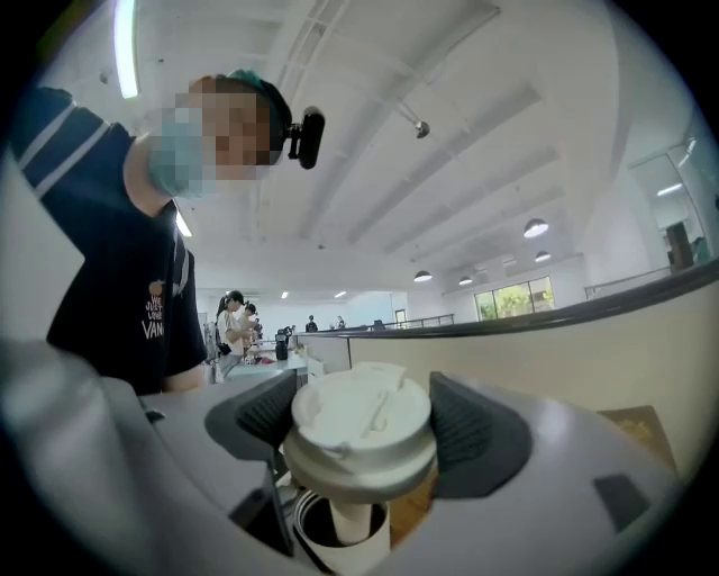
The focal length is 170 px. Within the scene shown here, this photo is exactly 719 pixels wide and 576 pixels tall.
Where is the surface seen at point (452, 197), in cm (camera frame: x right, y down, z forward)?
(202.1, -206.9, 331.0)

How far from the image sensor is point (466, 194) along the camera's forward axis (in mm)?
3167

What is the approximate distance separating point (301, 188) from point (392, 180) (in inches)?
68.68

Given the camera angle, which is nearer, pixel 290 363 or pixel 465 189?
pixel 290 363

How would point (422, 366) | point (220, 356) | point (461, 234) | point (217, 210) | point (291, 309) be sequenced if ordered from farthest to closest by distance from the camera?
point (291, 309) > point (461, 234) > point (217, 210) > point (220, 356) > point (422, 366)

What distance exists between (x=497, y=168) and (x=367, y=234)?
11.255 feet

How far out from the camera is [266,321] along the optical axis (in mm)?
5010

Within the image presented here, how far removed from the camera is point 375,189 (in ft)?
10.326

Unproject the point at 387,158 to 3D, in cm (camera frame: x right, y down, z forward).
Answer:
(40.9, -220.2, 243.0)

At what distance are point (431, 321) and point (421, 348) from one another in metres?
5.781

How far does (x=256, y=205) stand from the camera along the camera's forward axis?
281.7 centimetres

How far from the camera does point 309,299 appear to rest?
557.6 cm

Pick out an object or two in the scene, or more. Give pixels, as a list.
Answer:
- round white lid [363, 416]

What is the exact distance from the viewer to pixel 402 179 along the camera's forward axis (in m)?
2.917

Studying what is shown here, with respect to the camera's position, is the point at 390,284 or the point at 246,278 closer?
the point at 246,278

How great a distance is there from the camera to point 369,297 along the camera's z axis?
19.694 feet

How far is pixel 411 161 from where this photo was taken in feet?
8.218

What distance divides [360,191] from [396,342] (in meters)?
3.313
